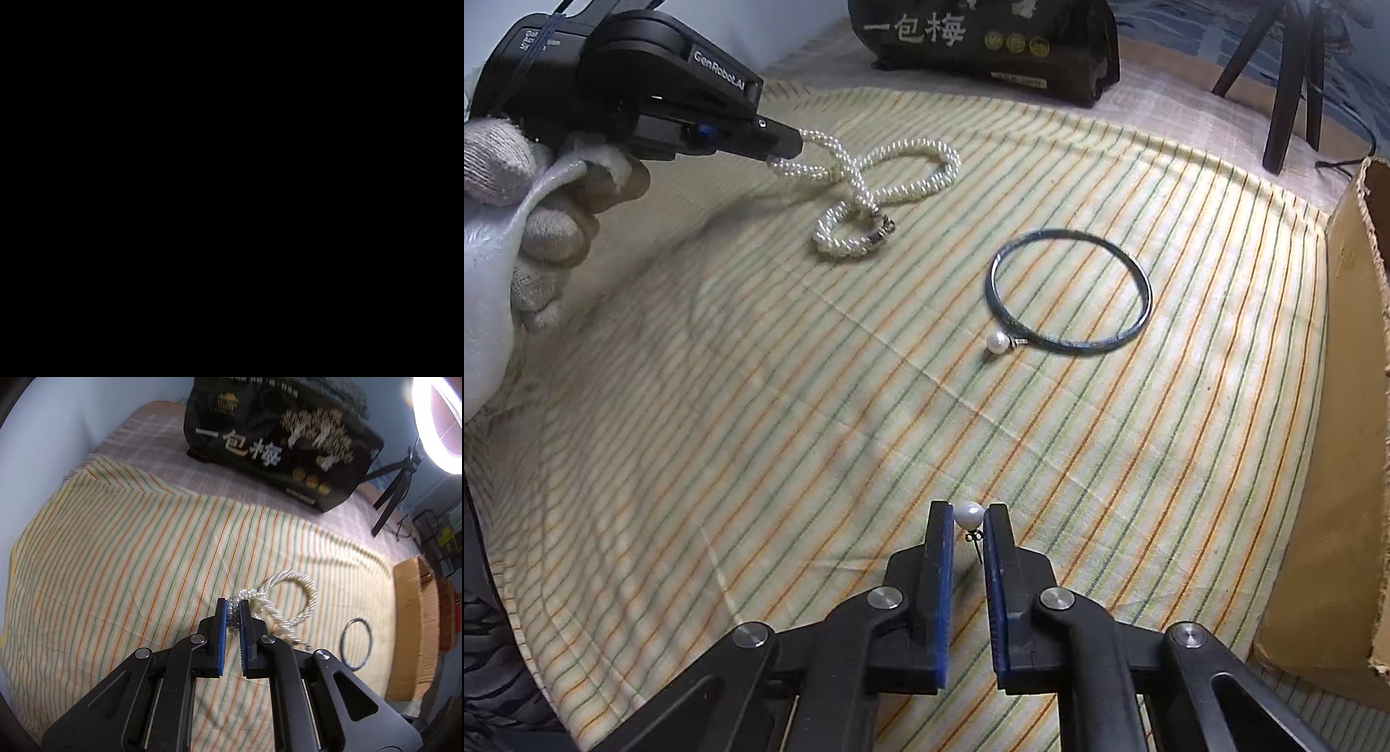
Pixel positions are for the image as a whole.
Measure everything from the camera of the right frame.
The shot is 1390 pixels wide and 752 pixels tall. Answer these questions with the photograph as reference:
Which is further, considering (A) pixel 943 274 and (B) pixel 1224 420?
(A) pixel 943 274

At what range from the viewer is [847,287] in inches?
7.63

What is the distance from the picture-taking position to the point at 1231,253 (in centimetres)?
17.0

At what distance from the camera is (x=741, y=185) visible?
259 millimetres

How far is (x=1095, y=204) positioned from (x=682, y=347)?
0.731 ft

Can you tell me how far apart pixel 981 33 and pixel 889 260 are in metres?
0.227

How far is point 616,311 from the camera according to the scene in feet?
0.744

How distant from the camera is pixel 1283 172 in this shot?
0.688ft

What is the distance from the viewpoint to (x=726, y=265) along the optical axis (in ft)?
0.721

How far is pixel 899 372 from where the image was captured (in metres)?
0.167

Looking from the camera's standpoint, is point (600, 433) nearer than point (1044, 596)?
No

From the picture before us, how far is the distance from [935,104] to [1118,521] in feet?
0.963

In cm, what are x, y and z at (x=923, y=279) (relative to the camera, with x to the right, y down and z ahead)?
(-0.2, -4.3, 18.9)

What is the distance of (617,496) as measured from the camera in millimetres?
166

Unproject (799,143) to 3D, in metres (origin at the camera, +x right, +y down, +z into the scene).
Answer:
(-0.075, -0.133, 0.216)

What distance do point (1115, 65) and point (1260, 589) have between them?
36.3 centimetres

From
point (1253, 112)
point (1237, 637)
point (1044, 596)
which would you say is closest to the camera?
point (1044, 596)
